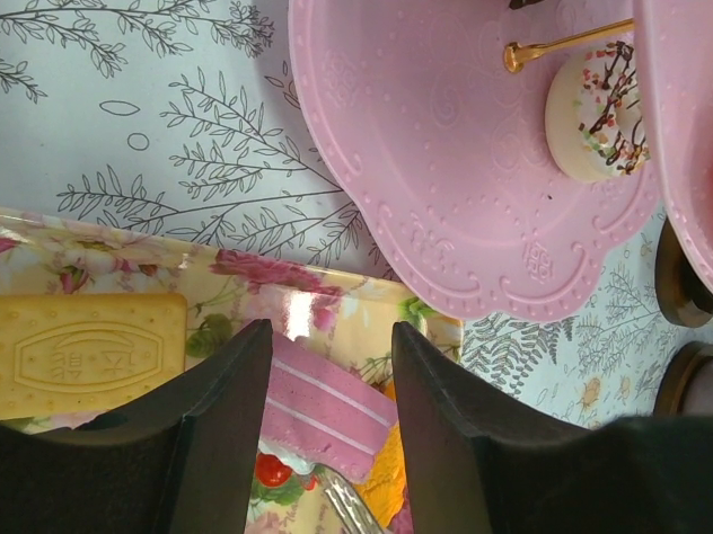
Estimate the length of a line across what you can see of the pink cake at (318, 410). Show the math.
Physical span ~ 3.6 cm
Endpoints: (297, 453), (340, 367)
Span in pixels = sqrt((340 - 297)**2 + (453 - 367)**2) = 96 px
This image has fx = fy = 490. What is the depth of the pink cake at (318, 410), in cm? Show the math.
Depth = focal length * physical span / span in pixels = 490 * 3.6 / 96 = 18.4 cm
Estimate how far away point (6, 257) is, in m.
0.14
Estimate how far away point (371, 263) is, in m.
0.21
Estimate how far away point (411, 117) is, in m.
0.21
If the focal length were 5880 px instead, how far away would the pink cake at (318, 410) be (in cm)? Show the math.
Depth = focal length * physical span / span in pixels = 5880 * 3.6 / 96 = 220.5 cm
